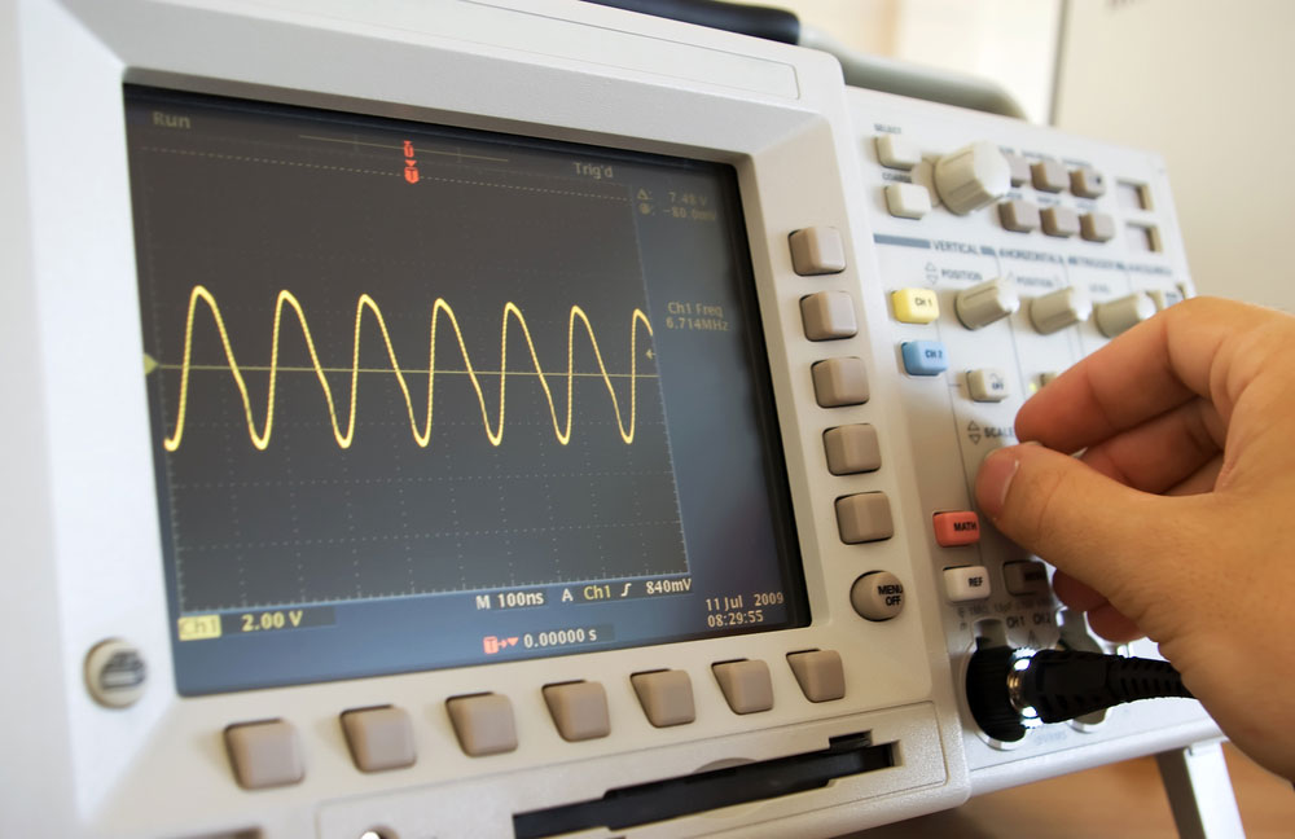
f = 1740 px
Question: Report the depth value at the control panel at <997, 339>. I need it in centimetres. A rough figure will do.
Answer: 42 centimetres or so.

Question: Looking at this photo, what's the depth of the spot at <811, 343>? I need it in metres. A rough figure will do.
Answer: That's 0.39 metres.

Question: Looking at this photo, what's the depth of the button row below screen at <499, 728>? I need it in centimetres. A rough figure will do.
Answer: The camera is 32 centimetres from the button row below screen at <499, 728>.

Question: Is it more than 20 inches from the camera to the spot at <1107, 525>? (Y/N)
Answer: N

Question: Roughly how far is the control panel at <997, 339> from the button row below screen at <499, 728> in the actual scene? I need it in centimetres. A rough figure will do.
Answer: roughly 17 centimetres

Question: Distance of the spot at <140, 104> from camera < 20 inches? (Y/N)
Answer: Y

